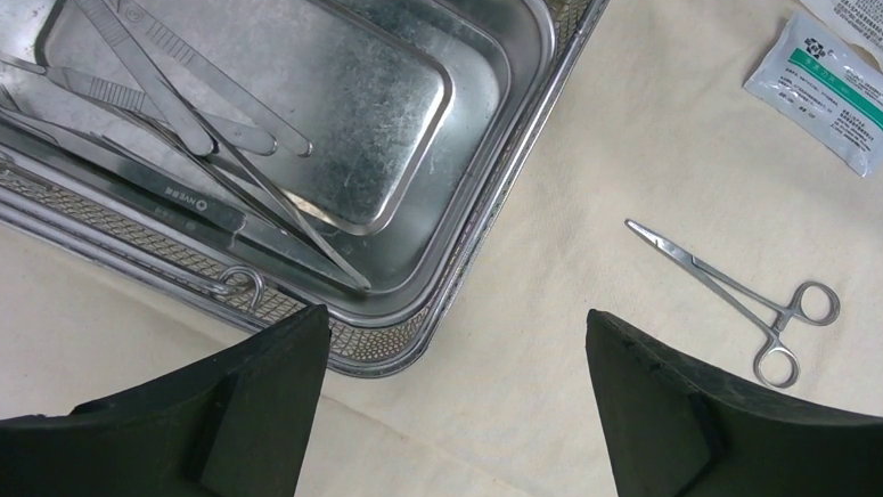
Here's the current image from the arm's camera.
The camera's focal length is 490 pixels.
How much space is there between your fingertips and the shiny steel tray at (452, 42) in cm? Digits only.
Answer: 15.8
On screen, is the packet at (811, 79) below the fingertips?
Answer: no
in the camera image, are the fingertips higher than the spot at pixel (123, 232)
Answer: no
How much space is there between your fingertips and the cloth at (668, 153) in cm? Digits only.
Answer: 18.0
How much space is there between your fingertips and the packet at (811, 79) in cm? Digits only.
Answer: 25.9
